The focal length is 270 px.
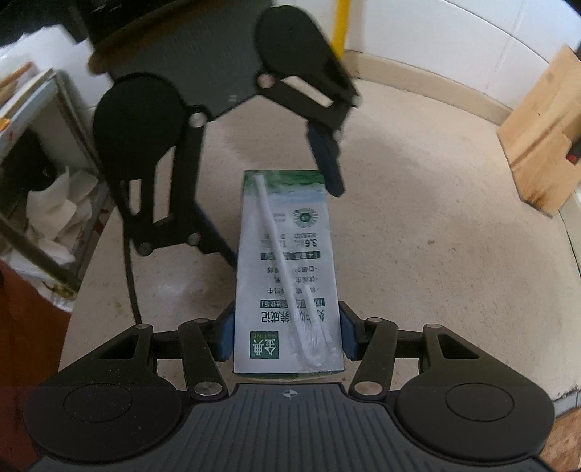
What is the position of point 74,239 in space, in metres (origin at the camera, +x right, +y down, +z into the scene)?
(-0.557, -0.014, 0.538)

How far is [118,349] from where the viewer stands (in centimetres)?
6.9

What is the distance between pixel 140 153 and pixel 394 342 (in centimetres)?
10.6

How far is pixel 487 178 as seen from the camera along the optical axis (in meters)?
0.267

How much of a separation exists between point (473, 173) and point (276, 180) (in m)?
0.265

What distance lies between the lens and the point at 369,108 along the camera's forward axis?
30.7cm

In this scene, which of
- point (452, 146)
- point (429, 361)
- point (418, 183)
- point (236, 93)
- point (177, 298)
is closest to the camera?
point (429, 361)

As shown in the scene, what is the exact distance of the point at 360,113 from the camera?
296mm

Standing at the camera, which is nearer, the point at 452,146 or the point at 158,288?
the point at 158,288

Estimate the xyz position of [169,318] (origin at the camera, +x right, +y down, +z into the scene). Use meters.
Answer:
(-0.084, 0.050, 0.169)

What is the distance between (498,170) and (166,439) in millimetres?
415

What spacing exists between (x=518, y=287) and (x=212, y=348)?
277 mm

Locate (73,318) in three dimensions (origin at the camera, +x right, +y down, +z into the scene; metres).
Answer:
(-0.170, 0.058, 0.157)

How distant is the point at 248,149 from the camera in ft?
0.817

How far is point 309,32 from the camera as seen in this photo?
0.279 feet

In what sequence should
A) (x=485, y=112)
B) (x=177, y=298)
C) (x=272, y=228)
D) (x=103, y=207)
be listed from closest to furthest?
(x=272, y=228), (x=177, y=298), (x=485, y=112), (x=103, y=207)

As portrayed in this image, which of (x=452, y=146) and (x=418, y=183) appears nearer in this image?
(x=418, y=183)

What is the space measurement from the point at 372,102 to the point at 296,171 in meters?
0.249

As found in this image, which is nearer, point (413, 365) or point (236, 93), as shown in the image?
point (236, 93)

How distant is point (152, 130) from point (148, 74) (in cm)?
2.0

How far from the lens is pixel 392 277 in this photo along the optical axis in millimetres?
195

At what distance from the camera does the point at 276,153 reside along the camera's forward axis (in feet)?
0.816

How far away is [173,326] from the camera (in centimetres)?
16.6
